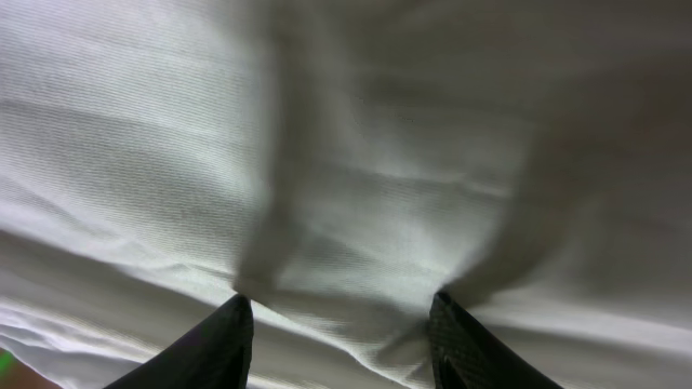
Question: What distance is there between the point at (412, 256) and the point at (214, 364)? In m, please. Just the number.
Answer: 0.048

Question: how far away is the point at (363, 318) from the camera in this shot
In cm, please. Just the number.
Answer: 10.0

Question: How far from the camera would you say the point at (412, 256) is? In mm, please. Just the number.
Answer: 83

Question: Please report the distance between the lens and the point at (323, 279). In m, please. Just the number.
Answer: 0.095

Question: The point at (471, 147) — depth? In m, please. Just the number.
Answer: 0.066

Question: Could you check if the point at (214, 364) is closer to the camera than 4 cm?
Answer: Nope

